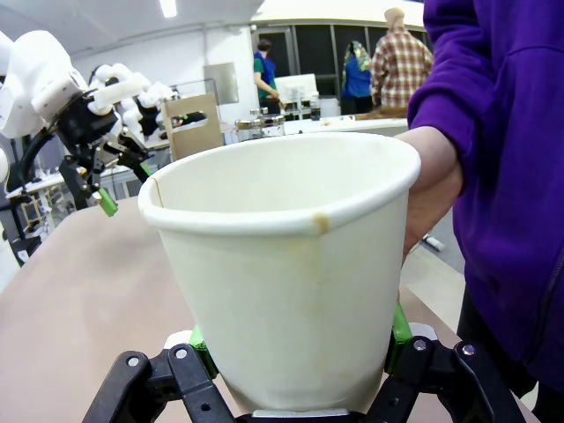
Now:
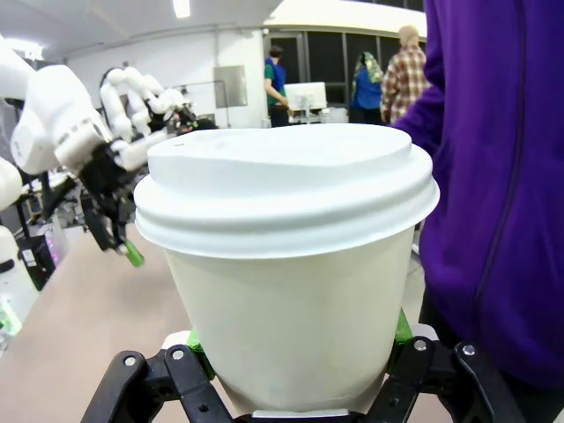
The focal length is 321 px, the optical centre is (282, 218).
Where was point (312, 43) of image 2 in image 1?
[300, 37]
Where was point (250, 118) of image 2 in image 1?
[242, 114]
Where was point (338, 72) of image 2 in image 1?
[328, 64]
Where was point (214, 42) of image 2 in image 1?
[203, 41]
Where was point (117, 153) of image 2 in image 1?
[92, 99]
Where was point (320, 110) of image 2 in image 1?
[311, 102]
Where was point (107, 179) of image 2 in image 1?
[83, 128]
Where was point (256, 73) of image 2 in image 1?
[245, 69]
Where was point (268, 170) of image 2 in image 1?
moved
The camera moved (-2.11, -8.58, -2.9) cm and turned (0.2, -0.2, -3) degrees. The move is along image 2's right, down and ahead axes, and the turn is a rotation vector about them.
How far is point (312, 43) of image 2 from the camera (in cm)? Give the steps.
Match in image 1: (300, 37)
Lens distortion: too large to triangulate
Depth ≈ 576.1 cm
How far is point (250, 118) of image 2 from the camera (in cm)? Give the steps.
Match in image 1: (242, 114)
Lens distortion: small
With the camera's turn undone = (242, 114) rotated by (-0.2, 0.2, 3) degrees = (249, 113)
Shift in y = 113 − 118 = -5 px, too small to triangulate
Depth ≈ 601.7 cm
